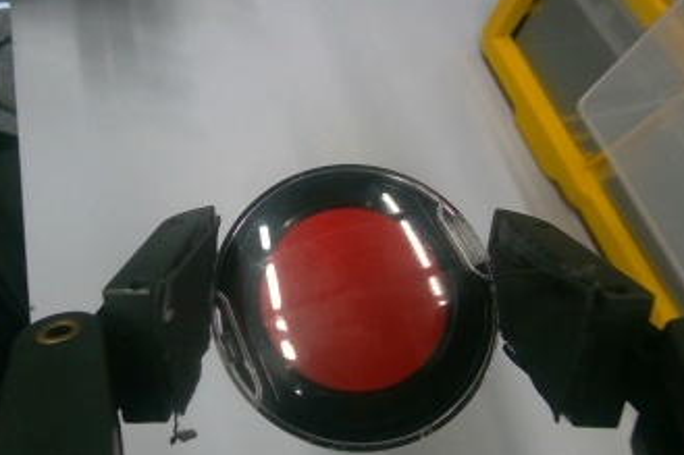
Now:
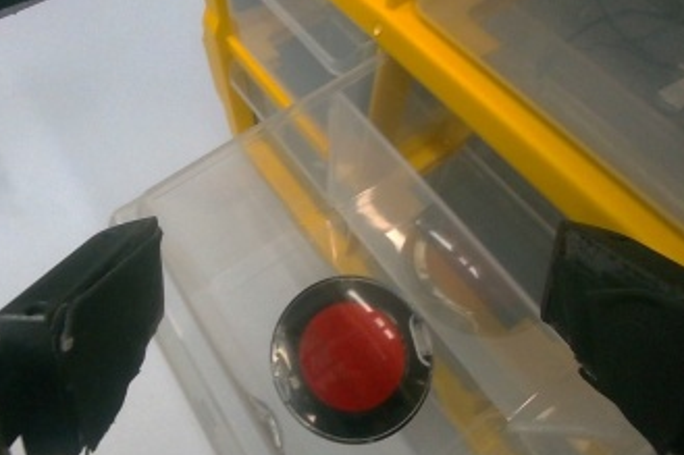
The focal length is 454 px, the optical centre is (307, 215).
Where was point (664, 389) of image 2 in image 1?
on the gripper
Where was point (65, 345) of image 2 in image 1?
on the gripper
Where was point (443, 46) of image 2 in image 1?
out of view
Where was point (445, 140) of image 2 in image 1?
out of view
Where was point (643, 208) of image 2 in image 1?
out of view
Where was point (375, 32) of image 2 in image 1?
out of view
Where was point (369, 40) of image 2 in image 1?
out of view
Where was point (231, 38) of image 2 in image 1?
out of view
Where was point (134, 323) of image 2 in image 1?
on the gripper
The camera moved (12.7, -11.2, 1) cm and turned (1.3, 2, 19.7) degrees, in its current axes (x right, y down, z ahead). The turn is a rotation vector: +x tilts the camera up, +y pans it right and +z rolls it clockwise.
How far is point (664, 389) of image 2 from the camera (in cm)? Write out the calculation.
Match in image 1: it moves with the camera, so can't triangulate
Estimated depth ≈ 6.3 cm
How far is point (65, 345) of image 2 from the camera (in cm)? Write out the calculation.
Match in image 1: it moves with the camera, so can't triangulate
Estimated depth ≈ 6.2 cm
